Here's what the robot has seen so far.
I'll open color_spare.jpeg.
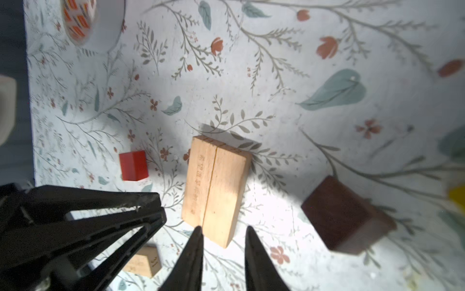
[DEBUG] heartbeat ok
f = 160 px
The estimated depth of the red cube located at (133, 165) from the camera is 17.8 centimeters.
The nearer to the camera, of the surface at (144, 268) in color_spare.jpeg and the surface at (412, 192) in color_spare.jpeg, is the surface at (412, 192) in color_spare.jpeg.
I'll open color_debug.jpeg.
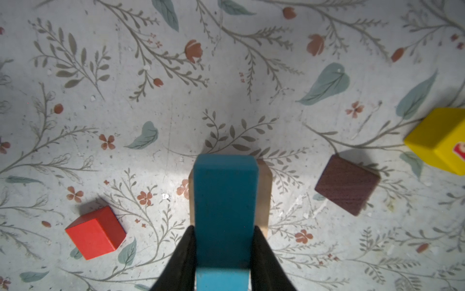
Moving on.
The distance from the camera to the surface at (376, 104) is 11.1 centimeters.
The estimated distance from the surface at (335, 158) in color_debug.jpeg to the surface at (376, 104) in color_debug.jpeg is 4.2 centimeters.
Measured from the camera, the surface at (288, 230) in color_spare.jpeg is 12.0 centimeters away.
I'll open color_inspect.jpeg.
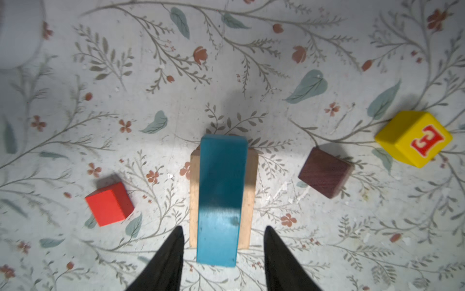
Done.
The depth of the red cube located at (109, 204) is 14.8 centimeters.
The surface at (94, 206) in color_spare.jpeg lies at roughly 11.8 centimeters from the camera.
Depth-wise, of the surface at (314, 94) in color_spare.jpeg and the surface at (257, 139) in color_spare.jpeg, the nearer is the surface at (314, 94) in color_spare.jpeg.
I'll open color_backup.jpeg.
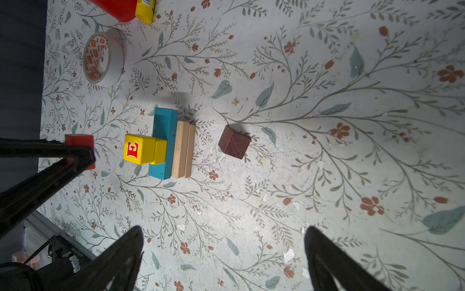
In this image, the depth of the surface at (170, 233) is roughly 27.1 centimeters.
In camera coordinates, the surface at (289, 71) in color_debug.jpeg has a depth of 10.7 centimeters.
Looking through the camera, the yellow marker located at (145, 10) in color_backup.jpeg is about 26.4 centimeters away.
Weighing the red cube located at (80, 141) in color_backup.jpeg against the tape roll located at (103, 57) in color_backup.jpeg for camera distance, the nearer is the red cube.
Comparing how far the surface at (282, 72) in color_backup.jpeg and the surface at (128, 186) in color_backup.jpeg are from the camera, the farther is the surface at (128, 186) in color_backup.jpeg.
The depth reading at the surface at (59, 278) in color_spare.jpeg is 9.3 centimeters.
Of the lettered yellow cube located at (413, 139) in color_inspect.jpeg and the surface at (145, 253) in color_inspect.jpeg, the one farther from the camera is the surface at (145, 253) in color_inspect.jpeg.
